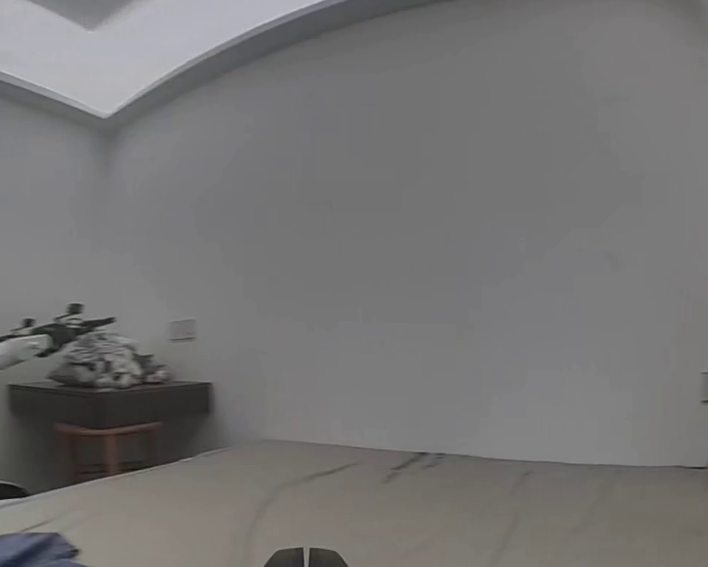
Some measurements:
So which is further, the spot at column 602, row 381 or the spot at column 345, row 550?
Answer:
the spot at column 602, row 381
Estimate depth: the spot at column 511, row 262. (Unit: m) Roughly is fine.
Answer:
It's about 1.3 metres away.
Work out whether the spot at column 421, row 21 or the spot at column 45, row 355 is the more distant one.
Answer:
The spot at column 421, row 21 lies farther out.
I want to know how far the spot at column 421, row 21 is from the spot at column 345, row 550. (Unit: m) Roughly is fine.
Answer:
Roughly 1.9 metres.
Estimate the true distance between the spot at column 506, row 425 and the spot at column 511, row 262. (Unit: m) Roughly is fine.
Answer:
The distance is about 0.5 metres.
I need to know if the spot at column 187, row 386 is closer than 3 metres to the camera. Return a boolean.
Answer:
True
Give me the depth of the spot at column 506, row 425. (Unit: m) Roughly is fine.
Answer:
Maybe 1.3 metres.
